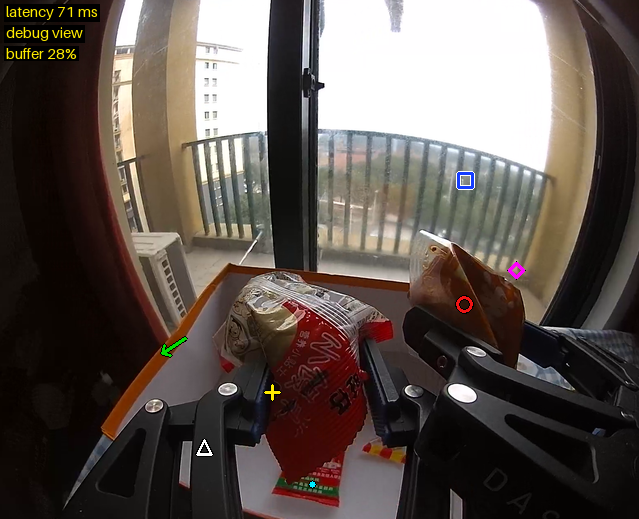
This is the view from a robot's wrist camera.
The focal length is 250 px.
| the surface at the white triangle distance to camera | 4.7 centimeters. |
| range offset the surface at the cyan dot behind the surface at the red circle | 6.6 centimeters. |
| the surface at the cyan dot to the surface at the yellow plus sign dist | 16.6 centimeters. |
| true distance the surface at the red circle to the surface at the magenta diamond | 62.7 centimeters. |
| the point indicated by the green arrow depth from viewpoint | 16.7 centimeters. |
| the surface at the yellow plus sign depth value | 8.6 centimeters. |
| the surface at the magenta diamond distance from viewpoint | 51.8 centimeters. |
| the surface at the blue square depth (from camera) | 46.0 centimeters. |
